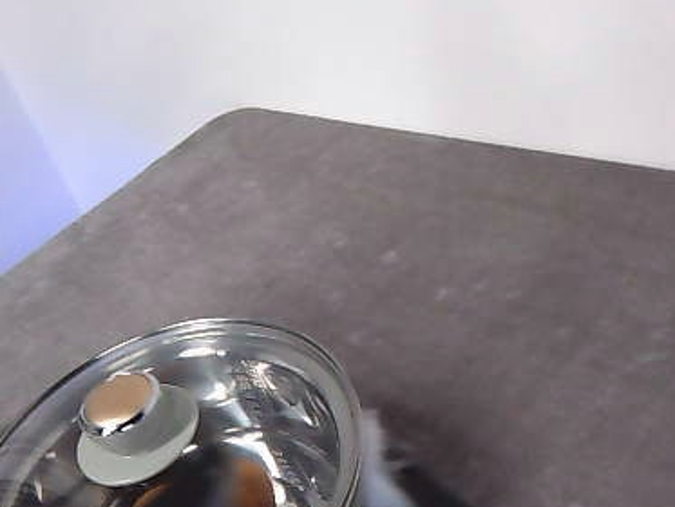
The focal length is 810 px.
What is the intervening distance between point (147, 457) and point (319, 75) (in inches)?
26.54

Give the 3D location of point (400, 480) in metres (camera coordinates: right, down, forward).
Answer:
(0.009, 0.031, 0.110)

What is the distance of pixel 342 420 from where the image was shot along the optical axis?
0.455 metres

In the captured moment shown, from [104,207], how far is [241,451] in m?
0.538

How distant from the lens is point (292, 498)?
1.800ft

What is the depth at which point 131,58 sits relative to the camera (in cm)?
123.5

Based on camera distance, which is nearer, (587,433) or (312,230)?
(587,433)

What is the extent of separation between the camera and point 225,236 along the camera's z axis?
88.7cm

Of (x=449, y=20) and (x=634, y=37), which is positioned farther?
(x=449, y=20)

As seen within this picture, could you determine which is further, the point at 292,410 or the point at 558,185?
the point at 558,185

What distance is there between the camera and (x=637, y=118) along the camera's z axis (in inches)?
30.41

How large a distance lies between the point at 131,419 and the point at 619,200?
52.2cm

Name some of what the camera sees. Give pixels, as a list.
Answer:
- potato (237,502)

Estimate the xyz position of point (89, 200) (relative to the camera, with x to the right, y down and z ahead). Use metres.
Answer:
(-0.503, -0.108, 1.647)

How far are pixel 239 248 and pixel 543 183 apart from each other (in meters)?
0.315

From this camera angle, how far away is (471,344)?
66.4 cm

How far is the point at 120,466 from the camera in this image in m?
0.419

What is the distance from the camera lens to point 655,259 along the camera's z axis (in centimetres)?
68.7
